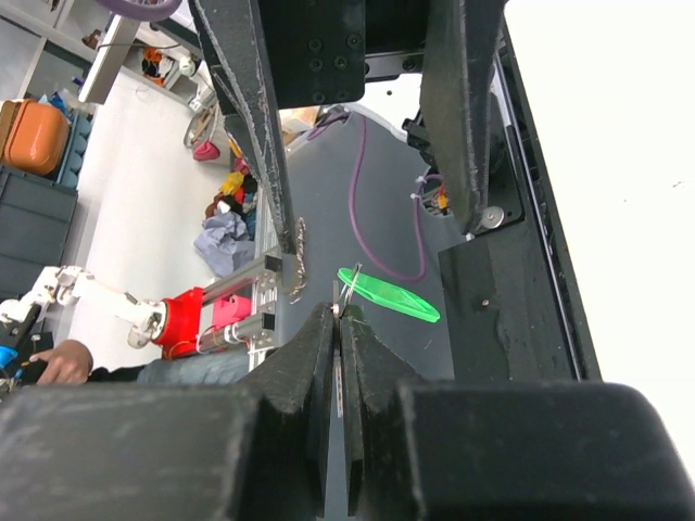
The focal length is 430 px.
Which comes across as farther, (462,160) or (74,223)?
(74,223)

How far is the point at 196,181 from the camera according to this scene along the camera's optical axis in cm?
277.8

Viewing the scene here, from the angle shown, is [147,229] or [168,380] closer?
[168,380]

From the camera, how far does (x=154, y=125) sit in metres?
2.706

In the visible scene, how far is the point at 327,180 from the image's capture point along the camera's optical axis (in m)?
0.813

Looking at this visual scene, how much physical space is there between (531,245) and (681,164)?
157mm

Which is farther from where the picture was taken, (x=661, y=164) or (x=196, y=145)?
(x=196, y=145)

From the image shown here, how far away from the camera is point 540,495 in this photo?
0.029 m

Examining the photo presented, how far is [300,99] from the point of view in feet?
0.595

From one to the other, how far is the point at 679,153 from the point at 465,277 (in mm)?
250

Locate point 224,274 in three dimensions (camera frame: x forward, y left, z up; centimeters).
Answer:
(248.9, 70.5, -8.7)

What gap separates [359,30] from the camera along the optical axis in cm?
16.3

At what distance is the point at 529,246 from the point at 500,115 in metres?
0.195

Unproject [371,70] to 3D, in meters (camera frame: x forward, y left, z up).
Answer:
(0.181, -0.011, 0.081)

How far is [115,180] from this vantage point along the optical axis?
7.873 feet

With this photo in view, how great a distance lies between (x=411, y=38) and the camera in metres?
0.176

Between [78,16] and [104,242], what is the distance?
4.739 ft
